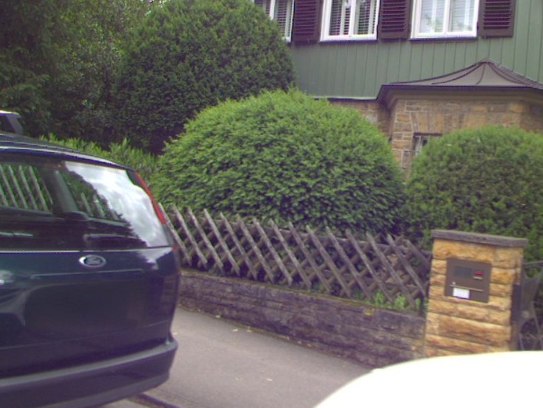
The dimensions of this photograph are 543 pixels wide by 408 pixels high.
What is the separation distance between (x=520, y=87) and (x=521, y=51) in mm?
1855

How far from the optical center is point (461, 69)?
11.3 meters

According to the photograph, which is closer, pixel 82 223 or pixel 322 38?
pixel 82 223

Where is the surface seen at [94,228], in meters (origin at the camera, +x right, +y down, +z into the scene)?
(-1.00, 0.13, 4.02)

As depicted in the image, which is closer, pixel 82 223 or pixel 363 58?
pixel 82 223

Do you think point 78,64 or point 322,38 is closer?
point 322,38

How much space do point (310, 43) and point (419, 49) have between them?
7.32 feet

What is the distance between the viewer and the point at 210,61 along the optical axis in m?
10.9

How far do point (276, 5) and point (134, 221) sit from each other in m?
10.9

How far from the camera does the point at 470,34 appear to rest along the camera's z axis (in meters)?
11.3

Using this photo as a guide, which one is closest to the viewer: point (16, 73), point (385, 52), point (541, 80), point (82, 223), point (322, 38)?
point (82, 223)

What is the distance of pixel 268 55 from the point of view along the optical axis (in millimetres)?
11326

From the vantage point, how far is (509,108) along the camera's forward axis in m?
9.59

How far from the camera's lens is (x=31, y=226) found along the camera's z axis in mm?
3879

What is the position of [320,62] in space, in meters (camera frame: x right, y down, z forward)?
(0.94, -2.58, 12.93)

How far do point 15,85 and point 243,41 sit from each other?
3.88 metres

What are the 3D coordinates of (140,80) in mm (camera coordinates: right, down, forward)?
(-2101, -1931, 11320)

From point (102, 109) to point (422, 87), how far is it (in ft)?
25.1

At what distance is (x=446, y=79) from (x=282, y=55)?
2.81 metres

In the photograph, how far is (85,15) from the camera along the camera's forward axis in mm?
13705

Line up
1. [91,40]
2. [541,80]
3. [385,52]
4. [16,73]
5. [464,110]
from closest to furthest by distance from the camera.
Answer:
1. [464,110]
2. [541,80]
3. [16,73]
4. [385,52]
5. [91,40]

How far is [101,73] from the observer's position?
14.1m

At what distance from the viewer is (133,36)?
12.1 m
